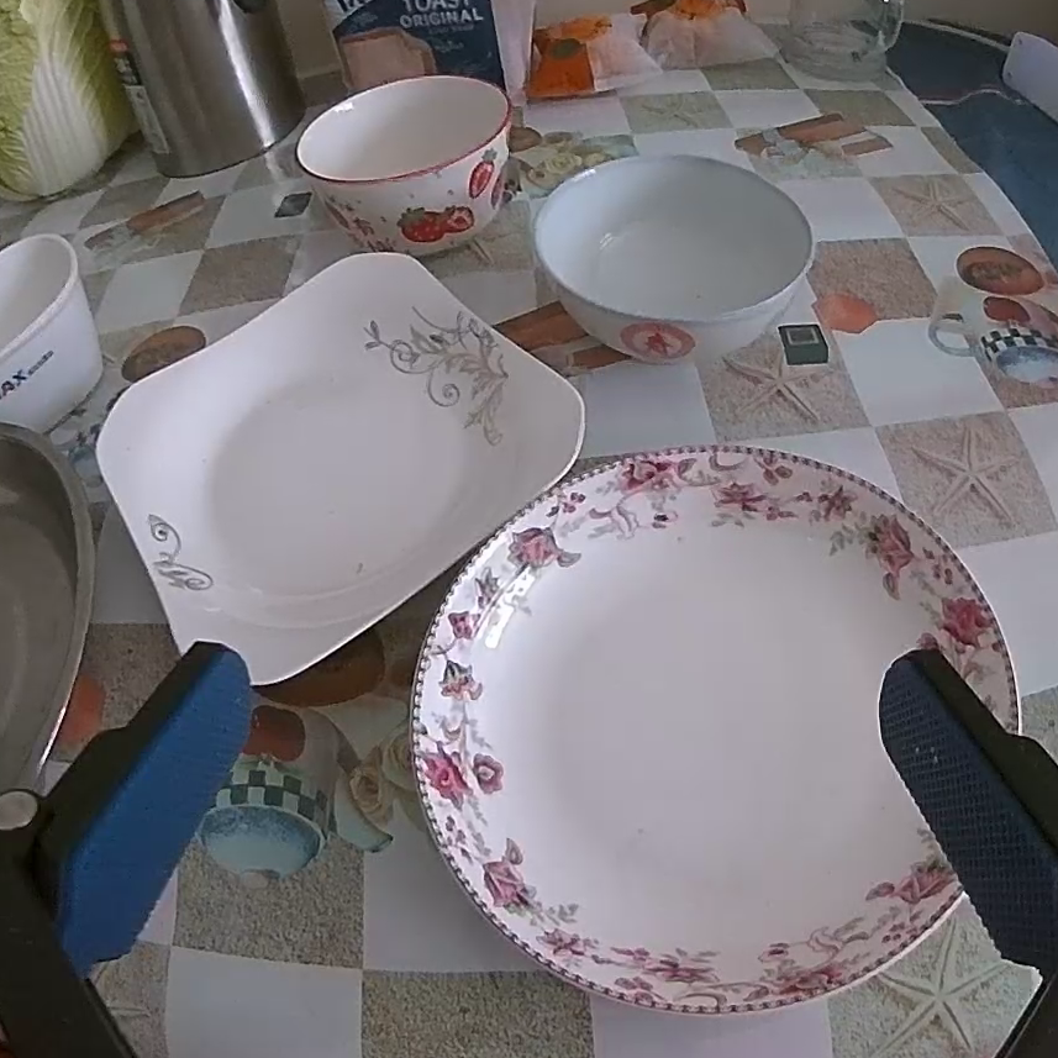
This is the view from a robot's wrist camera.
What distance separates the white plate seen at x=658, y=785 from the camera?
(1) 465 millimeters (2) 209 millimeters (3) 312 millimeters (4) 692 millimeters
2
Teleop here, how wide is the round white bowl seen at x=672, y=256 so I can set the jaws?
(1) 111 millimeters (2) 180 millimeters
1
